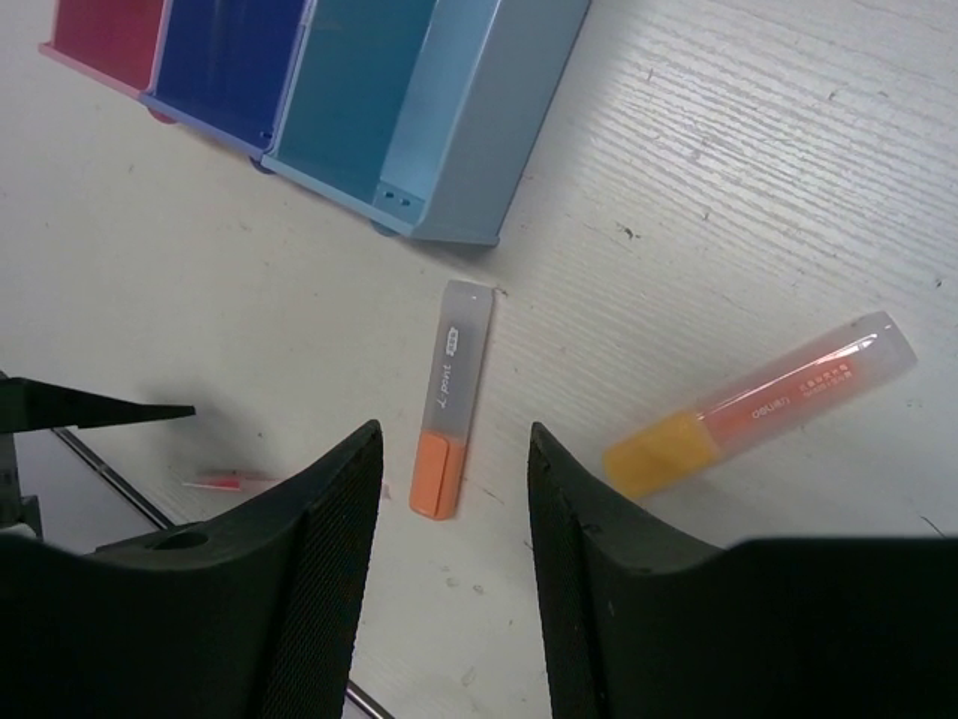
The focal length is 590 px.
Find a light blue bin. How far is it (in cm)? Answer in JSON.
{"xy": [416, 101], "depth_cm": 27.2}
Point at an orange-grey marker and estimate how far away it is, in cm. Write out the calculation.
Location: (467, 303)
Opposite edges: (432, 517), (471, 283)
Span in the image = √((471 − 432)² + (517 − 283)²) = 237 px
Actual span ≈ 11.4 cm
Distance from the camera = focal length × actual span ÷ span in the image = 590 × 11.4 ÷ 237 = 28.4 cm
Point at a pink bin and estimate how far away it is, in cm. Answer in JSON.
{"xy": [108, 38], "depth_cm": 29.1}
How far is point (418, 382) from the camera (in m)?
0.296
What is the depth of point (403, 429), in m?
0.304
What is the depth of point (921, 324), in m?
0.204
